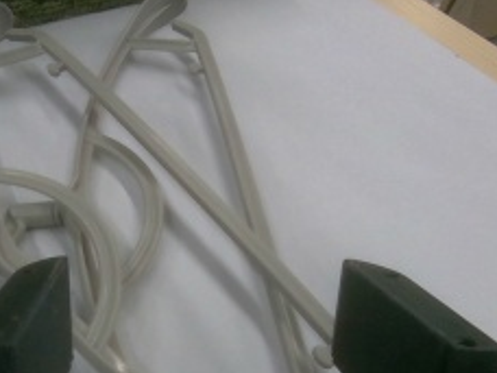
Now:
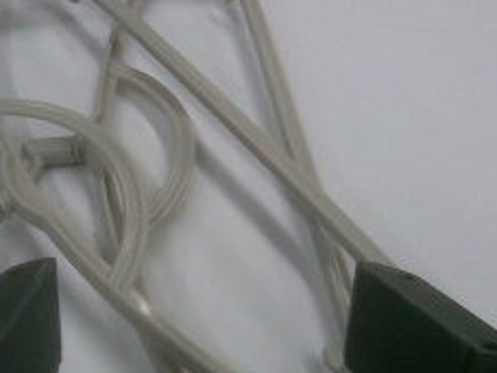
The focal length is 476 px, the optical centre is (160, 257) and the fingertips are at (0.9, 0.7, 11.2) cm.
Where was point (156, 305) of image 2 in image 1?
[129, 362]
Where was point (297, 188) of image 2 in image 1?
[255, 255]
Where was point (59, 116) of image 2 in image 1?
[40, 184]
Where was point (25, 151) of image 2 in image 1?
[9, 215]
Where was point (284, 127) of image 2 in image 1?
[244, 197]
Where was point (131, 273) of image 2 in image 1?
[106, 332]
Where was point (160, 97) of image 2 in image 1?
[132, 164]
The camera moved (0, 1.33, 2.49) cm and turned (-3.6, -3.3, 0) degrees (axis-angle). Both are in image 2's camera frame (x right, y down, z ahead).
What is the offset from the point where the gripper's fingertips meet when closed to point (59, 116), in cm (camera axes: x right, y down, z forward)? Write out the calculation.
In image 1: (40, 184)
Lens distortion: small
Without the rotation = (40, 184) rotated by (3.6, 3.3, 0) degrees = (68, 154)
Parallax in y = 154 − 116 = 38 px
Pixels from centre = 154 − 257 = -103 px
Depth = (focal length × move down − pixels from centre × move ahead) ÷ parallax = (476 × 1.33 − (-103) × 2.49) ÷ 38 = (633.08 − (-256.47)) ÷ 38 = 889.55 ÷ 38 = 23.4 cm
Right of the camera = (x − centre x) × depth ÷ focal length = (59 − 160) × 23.4 ÷ 476 = -5.0 cm
Down from the camera = (y − centre y) × depth ÷ focal length = (116 − 257) × 23.4 ÷ 476 = -6.9 cm
Offset = (right, down, depth) − fingertips = (-5.0, -6.9, 23.4) − (0.9, 0.7, 11.2) = (-5.9, -7.6, 12.2) cm
Between the fingers? no
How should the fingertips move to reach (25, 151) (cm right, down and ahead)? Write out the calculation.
In image 1: (9, 215)
Lens distortion: small
Without the rotation = (9, 215) rotated by (3.6, 3.3, 0) degrees = (38, 186)
Parallax in y = 186 − 151 = 35 px
Pixels from centre = 186 − 257 = -71 px
Depth = (focal length × move down − pixels from centre × move ahead) ÷ parallax = (476 × 1.33 − (-71) × 2.49) ÷ 35 = (633.08 − (-176.79)) ÷ 35 = 809.87 ÷ 35 = 23.1 cm
Right of the camera = (x − centre x) × depth ÷ focal length = (25 − 160) × 23.1 ÷ 476 = -6.6 cm
Down from the camera = (y − centre y) × depth ÷ focal length = (151 − 257) × 23.1 ÷ 476 = -5.1 cm
Offset = (right, down, depth) − fingertips = (-6.6, -5.1, 23.1) − (0.9, 0.7, 11.2) = (-7.5, -5.8, 11.9) cm
Between the fingers? no
